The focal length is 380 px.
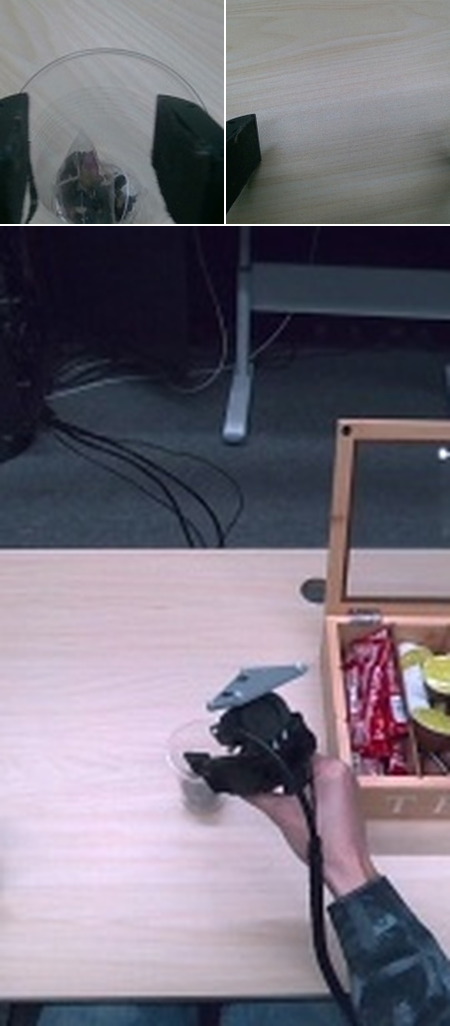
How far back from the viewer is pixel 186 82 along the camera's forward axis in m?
0.256

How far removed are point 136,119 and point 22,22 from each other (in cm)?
10.8

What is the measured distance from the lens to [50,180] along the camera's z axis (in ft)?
0.700

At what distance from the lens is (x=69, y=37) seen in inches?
10.42

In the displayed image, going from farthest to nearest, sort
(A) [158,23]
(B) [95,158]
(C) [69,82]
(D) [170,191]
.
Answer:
(A) [158,23] > (C) [69,82] > (B) [95,158] > (D) [170,191]

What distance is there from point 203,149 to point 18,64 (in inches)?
7.60

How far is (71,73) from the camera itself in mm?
250

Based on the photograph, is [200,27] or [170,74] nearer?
[170,74]

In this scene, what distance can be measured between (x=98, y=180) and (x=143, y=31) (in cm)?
11.5

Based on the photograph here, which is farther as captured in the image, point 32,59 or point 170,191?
point 32,59

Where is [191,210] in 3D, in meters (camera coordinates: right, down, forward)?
(0.016, 0.020, 0.083)

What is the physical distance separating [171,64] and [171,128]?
174mm

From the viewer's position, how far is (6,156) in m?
0.073

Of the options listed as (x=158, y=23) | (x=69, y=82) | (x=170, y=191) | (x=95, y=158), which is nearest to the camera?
(x=170, y=191)

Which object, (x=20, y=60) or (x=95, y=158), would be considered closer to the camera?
(x=95, y=158)

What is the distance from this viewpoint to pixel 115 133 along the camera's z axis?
23.4cm

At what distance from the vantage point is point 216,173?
0.076m

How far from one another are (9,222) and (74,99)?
0.553 ft

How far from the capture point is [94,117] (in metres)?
0.238

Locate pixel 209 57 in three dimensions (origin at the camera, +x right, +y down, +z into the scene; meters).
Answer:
(0.064, -0.037, 0.267)

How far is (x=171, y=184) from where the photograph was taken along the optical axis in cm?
9.3

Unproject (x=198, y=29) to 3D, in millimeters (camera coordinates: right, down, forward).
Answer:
(60, -59, 278)

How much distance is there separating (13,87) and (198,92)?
0.119 meters
